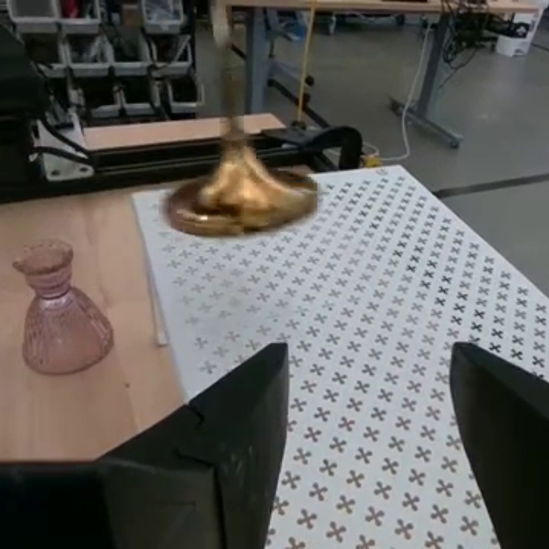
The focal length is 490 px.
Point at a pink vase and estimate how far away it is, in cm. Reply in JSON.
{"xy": [67, 337], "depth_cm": 37.3}
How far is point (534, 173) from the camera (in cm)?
274.4
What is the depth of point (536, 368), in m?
0.25
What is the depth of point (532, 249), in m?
2.14
